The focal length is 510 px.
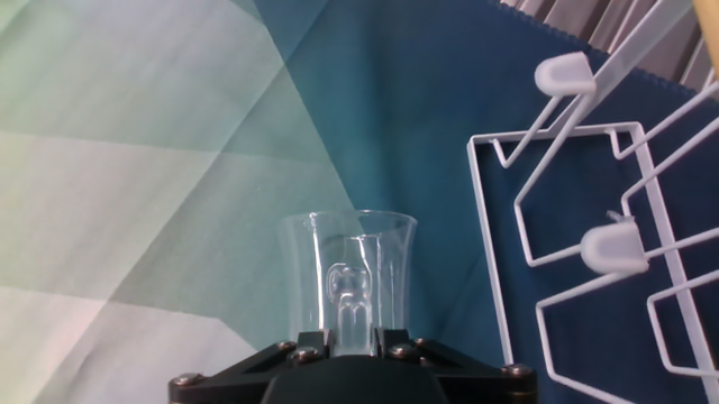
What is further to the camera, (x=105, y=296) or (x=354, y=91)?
(x=354, y=91)

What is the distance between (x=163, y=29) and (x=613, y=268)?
37.8cm

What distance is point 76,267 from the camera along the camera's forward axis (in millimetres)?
360

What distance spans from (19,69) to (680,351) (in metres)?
0.533

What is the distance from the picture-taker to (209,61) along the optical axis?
1.346 ft

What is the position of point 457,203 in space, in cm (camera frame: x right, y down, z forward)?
(7.0, 0.5, 37.6)

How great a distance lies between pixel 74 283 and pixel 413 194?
24.8 centimetres

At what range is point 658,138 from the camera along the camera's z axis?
38.9cm

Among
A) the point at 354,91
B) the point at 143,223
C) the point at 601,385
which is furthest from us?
the point at 354,91

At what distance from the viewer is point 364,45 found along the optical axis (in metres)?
0.415

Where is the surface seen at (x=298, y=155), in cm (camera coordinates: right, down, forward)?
(-4.9, -3.2, 38.7)

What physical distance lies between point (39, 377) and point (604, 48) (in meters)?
0.486

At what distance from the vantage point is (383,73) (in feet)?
1.337

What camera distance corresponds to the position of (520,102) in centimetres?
40.1

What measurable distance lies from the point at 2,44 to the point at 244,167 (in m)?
0.230

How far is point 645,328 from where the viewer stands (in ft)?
1.142

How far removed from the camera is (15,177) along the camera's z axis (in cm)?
37.9

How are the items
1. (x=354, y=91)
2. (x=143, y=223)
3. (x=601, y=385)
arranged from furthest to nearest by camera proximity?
(x=354, y=91), (x=143, y=223), (x=601, y=385)

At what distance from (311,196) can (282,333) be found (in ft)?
0.327

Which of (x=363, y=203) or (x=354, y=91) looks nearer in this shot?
(x=363, y=203)

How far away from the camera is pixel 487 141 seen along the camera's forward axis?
389mm

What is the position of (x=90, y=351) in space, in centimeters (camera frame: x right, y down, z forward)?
(-18.3, 10.4, 34.3)

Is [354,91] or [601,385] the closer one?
[601,385]
